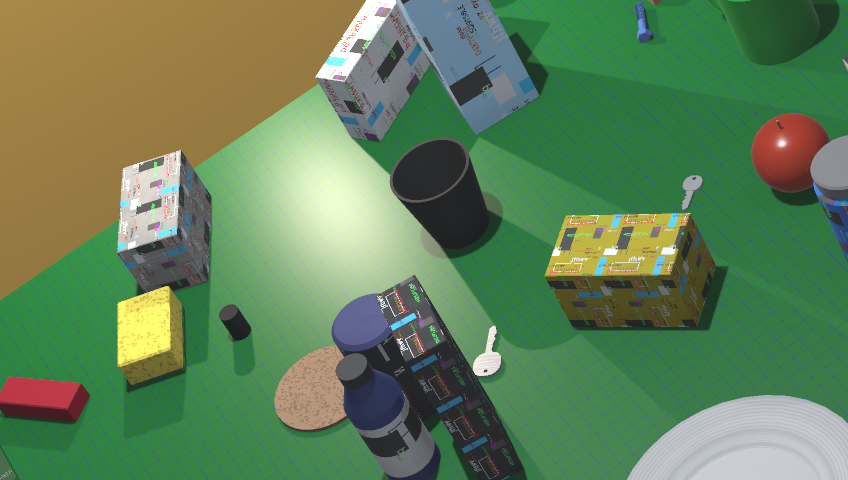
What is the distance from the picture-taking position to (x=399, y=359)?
2771 mm

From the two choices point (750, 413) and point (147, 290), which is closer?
point (750, 413)

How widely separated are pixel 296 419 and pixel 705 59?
1.746 ft

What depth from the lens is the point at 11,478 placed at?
4.26 meters

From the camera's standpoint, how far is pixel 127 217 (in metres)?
3.07

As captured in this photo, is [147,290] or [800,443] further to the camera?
[147,290]

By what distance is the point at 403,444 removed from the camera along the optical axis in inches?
108.15

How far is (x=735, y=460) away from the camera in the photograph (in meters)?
2.65

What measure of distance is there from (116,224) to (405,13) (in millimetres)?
414

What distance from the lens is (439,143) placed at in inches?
116.14

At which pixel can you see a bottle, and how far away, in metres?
(387, 421), 2.724 metres

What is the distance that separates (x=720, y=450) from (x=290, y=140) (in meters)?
0.69

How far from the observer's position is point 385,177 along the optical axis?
3070mm

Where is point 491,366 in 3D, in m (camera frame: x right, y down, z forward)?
(0.062, 0.116, 2.839)

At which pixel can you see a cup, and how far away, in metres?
[442,191], 2.985 metres

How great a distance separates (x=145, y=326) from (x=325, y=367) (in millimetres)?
200

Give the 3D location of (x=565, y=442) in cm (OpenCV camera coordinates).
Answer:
(12.6, 18.0, 274.8)

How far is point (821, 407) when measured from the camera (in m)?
2.64
